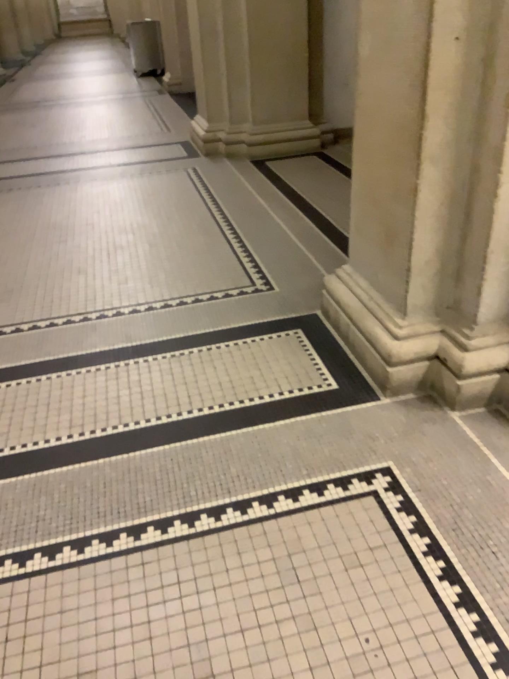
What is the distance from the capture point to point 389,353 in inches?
82.3

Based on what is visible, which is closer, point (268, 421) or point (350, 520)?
point (350, 520)

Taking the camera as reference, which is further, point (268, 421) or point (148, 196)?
point (148, 196)

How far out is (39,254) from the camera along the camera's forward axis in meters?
3.58

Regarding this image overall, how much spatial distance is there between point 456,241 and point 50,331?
1.87m

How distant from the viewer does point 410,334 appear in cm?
208

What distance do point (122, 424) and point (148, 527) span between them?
1.68ft

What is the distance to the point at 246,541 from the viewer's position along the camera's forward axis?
1608mm

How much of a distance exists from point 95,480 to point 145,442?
22cm

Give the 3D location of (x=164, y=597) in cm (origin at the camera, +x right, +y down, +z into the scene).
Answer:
(-23, 68, 147)

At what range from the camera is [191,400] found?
2.19m

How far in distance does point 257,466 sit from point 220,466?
12cm

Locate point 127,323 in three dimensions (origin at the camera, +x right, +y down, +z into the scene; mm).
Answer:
(-611, -41, 2756)

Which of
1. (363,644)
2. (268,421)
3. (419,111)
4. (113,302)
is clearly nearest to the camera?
(363,644)

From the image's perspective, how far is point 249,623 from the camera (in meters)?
1.39

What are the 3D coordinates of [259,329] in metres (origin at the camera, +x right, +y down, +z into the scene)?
(0.03, -0.01, 2.62)

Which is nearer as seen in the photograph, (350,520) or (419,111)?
(350,520)

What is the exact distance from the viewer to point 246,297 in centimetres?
292

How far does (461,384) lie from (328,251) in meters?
1.54

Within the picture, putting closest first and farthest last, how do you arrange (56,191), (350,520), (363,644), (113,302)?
(363,644) → (350,520) → (113,302) → (56,191)

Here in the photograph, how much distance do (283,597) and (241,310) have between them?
61.6 inches

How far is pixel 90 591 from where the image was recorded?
1.50 m

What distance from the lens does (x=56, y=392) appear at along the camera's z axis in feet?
7.50
